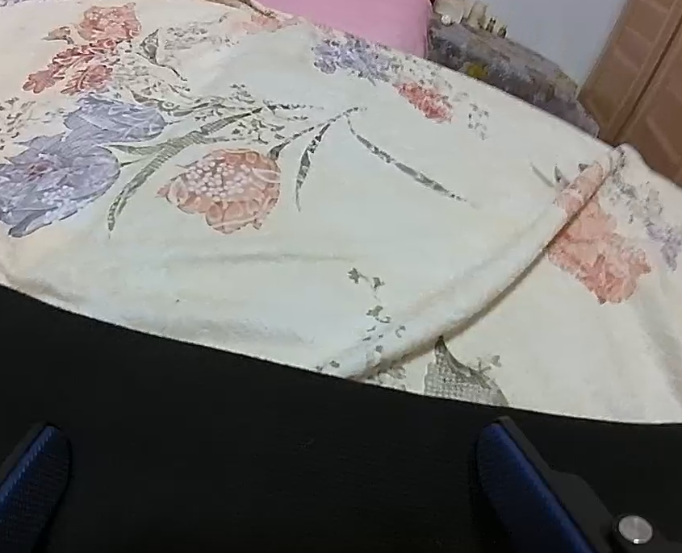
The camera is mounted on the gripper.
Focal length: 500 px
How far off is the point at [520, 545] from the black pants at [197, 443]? 7.4 centimeters.
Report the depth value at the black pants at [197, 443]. 10.5 centimeters.
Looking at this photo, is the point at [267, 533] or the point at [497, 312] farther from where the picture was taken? The point at [497, 312].
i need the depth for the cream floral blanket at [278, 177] 21.6 centimeters.
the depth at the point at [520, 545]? 8.6 centimeters.
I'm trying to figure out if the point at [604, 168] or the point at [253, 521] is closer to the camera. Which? The point at [253, 521].
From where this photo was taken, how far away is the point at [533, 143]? 32.0 centimeters.
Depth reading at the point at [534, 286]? 21.7 centimeters.
